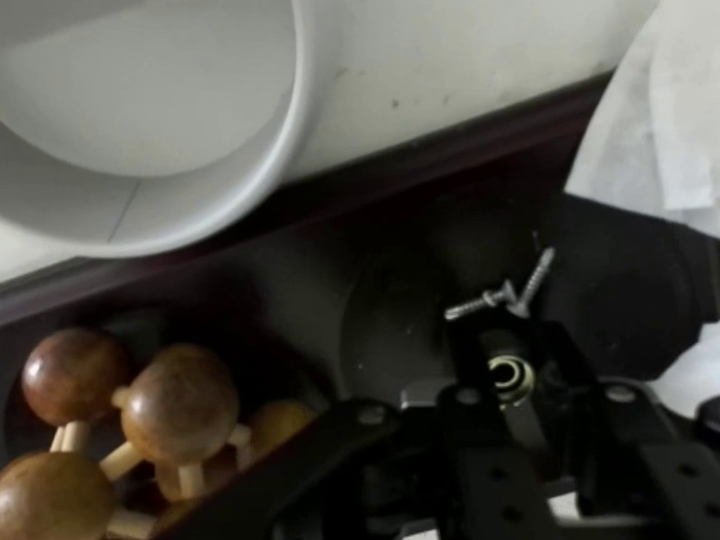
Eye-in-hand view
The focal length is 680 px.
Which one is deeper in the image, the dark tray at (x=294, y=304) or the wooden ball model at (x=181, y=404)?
the dark tray
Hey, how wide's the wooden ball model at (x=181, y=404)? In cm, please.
2.4 cm
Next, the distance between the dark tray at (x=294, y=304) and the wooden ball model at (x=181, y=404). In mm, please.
40 mm
